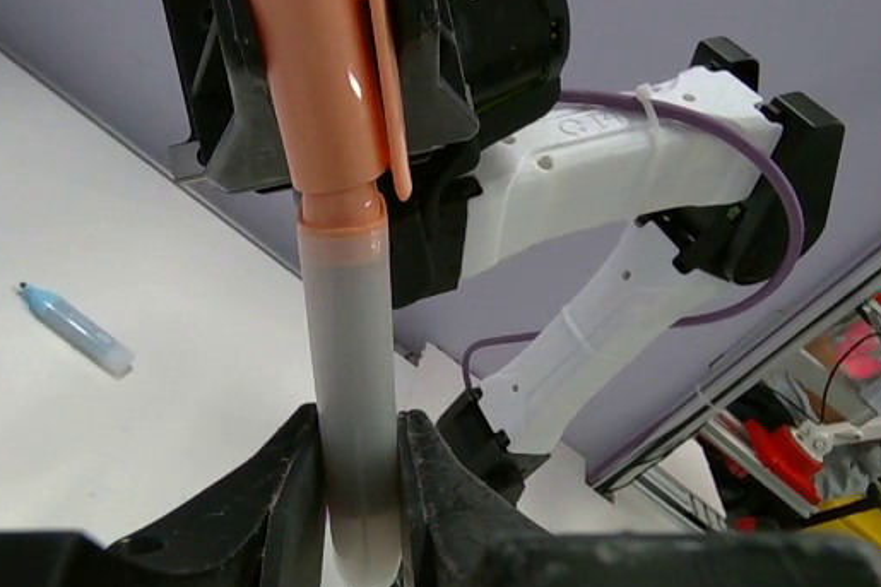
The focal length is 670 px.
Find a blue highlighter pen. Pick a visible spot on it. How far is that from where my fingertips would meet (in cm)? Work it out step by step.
Where the fingertips would meet: at (363, 420), depth ≈ 14.9 cm
Blue highlighter pen: at (52, 310), depth ≈ 51.4 cm
Forward = object depth − fingertip depth = 51.4 − 14.9 = 36.5 cm
Right of the fingertips ≈ -25.5 cm
Down from the fingertips ≈ -4.4 cm
Straight-line distance = √(forward² + right² + down²) = √(36.5² + (-25.5)² + (-4.4)²) = 44.7 cm
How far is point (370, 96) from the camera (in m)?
0.097
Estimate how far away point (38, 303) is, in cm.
51.3
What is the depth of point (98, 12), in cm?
76.5
